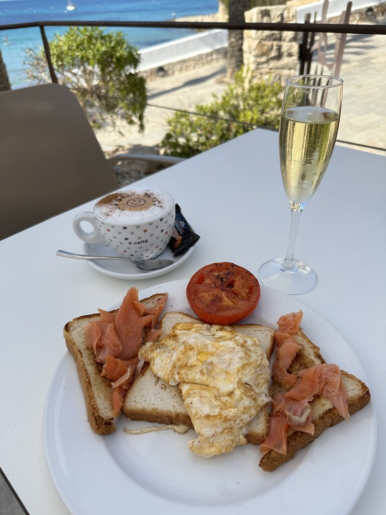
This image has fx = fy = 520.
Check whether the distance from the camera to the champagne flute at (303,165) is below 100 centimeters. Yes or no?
yes
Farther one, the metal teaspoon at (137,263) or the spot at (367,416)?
metal teaspoon at (137,263)
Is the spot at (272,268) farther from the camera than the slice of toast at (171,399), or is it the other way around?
spot at (272,268)
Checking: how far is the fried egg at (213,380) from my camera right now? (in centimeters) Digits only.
37.6
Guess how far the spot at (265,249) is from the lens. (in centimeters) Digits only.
58.1
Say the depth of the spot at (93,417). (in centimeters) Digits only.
38.1
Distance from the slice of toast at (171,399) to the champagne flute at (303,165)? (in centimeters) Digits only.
23.5
